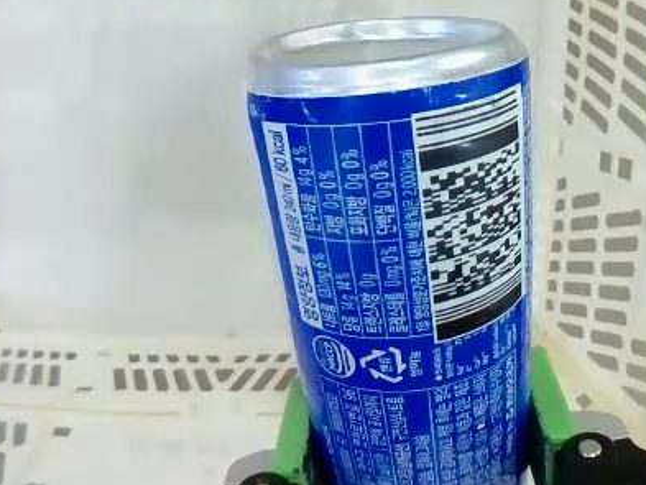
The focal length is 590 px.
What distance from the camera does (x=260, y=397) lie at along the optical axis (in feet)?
0.963

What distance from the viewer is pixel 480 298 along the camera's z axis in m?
0.097

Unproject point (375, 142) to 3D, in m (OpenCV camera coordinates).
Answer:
(0.007, -0.015, 0.085)

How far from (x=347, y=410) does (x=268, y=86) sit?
2.39 inches

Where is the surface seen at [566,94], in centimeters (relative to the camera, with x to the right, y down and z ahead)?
(13.0, -8.1, 29.5)

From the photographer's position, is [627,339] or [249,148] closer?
[627,339]

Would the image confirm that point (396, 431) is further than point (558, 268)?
No

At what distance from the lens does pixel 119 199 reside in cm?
33.3

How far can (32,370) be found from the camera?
0.305 m

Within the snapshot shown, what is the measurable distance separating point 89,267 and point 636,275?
0.298 meters

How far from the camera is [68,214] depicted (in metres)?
0.334

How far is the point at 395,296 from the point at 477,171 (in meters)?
0.024

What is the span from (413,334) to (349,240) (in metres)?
0.020

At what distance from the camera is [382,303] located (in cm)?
9.7

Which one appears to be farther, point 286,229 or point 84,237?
point 84,237

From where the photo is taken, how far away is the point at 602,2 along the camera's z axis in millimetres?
249

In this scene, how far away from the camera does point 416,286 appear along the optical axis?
0.094m

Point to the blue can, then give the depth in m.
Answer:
(393,300), 0.096 m
